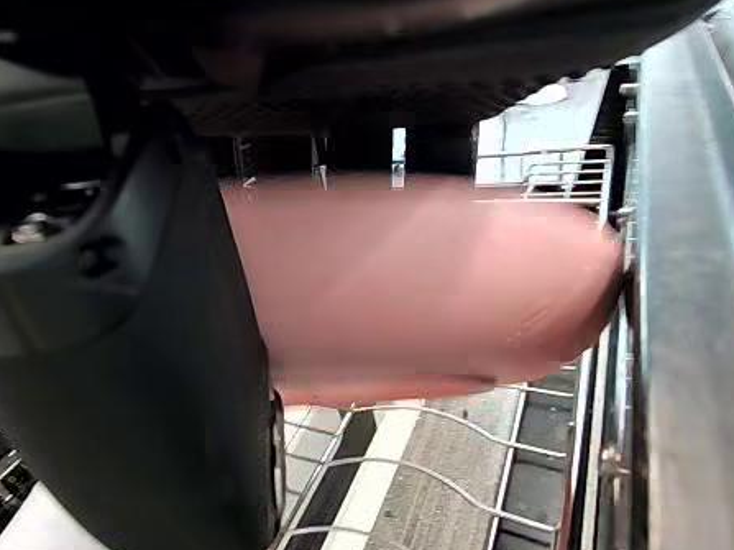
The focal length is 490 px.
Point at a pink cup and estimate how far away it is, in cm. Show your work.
Location: (426, 284)
Endpoints: (422, 184), (428, 398)
Size in pixels = √((428 - 422)² + (398 - 184)²) = 214 px
Physical size ≈ 3.9 cm
Depth = focal length × physical size / size in pixels = 490 × 3.9 / 214 = 8.9 cm
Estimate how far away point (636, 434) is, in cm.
7.7
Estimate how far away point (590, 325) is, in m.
0.088
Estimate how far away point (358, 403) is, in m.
0.092
